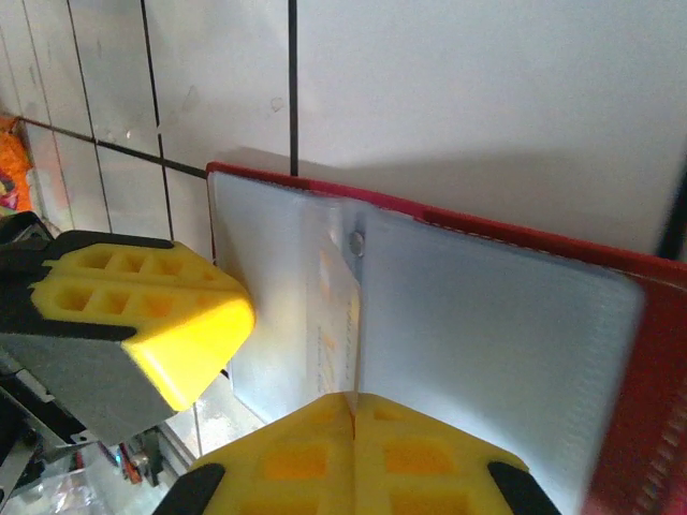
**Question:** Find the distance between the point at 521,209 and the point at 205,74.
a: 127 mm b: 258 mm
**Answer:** a: 127 mm

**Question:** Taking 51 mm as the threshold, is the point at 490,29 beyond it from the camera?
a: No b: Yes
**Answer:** b: Yes

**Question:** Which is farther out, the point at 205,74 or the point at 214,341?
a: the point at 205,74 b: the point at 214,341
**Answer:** a: the point at 205,74

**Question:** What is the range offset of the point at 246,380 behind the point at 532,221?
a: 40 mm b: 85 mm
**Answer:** b: 85 mm

